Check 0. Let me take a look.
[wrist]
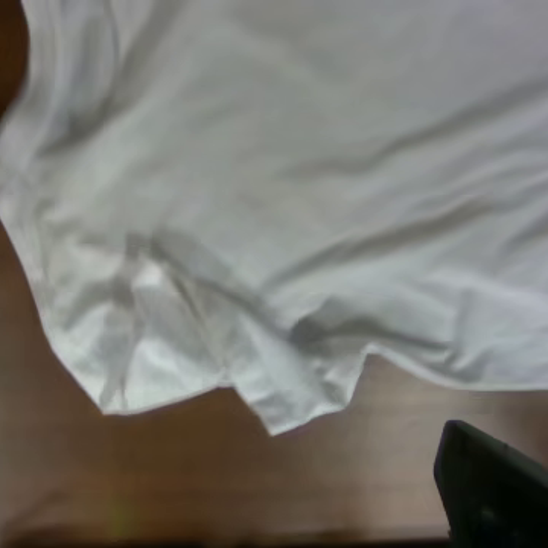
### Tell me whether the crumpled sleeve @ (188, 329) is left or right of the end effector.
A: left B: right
A

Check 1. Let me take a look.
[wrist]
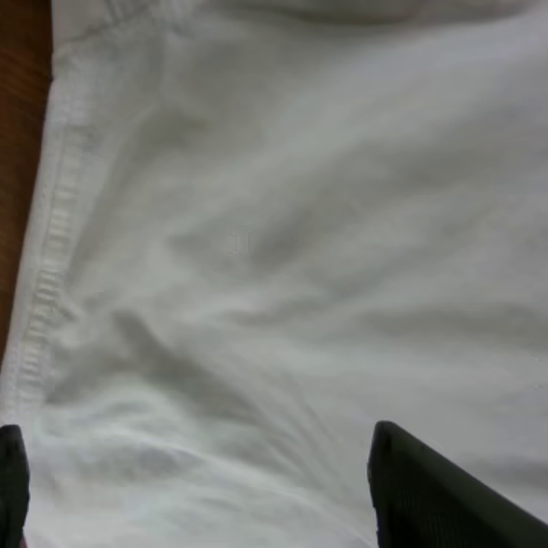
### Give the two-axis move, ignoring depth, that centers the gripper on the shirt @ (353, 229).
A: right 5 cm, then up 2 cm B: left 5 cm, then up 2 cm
A

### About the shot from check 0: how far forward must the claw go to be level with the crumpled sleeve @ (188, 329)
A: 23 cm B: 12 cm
A

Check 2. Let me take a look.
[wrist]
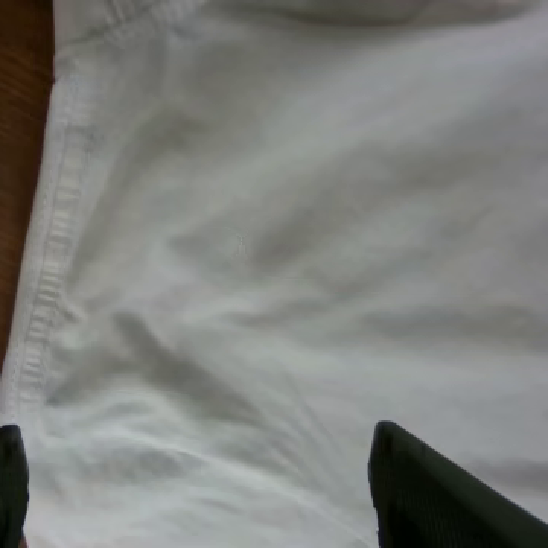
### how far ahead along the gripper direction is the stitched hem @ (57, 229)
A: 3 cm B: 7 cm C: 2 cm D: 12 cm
B

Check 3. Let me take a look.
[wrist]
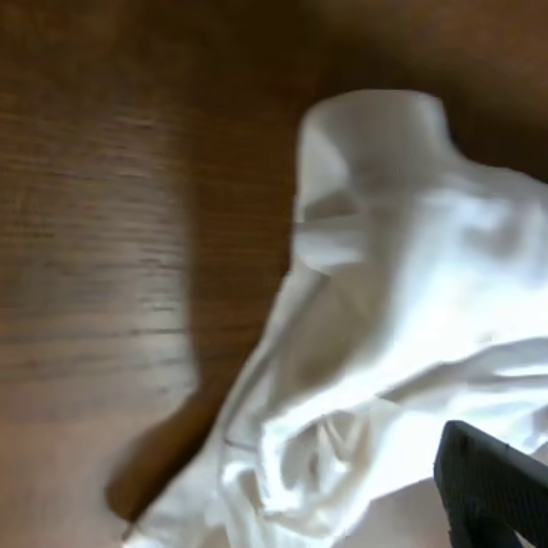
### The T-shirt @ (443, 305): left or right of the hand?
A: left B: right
B

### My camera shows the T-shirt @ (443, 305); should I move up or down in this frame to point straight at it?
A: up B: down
A

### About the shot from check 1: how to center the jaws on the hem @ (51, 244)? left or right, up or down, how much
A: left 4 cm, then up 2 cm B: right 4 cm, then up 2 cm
A

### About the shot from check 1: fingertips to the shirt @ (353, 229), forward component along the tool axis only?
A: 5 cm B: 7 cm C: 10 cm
B

